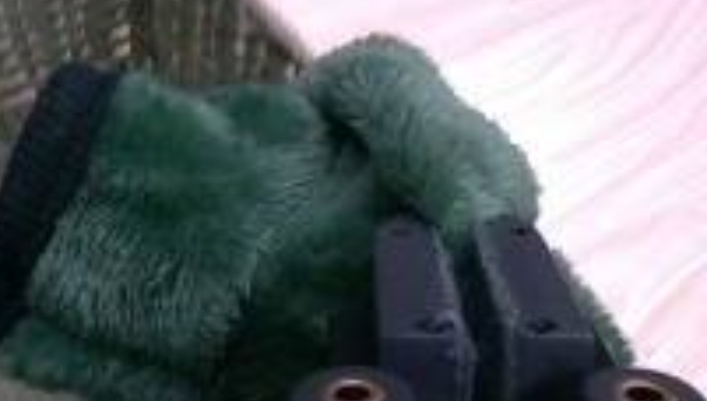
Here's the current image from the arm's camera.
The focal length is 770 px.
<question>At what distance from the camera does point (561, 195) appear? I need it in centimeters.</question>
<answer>40.5 cm.</answer>
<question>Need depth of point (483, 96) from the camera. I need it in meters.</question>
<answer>0.437 m.</answer>
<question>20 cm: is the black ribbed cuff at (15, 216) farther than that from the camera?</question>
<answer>No.</answer>
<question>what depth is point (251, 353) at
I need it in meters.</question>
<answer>0.136 m.</answer>
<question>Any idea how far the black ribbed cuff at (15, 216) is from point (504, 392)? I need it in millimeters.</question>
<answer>91 mm.</answer>
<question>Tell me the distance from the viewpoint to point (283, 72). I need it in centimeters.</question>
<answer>26.5 cm.</answer>
